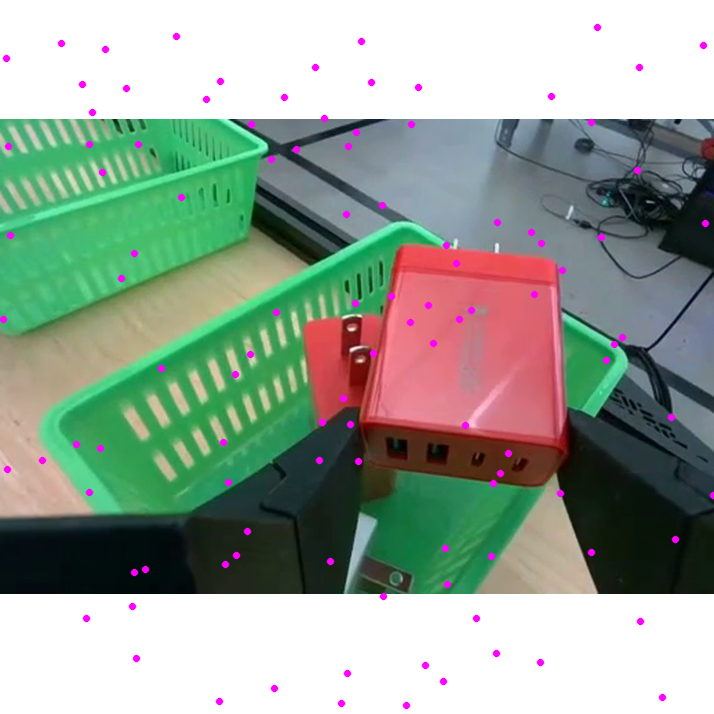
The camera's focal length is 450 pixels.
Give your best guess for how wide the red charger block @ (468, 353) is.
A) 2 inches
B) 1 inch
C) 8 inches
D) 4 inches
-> A)
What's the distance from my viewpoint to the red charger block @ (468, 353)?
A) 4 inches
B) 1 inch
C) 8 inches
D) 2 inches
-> A)
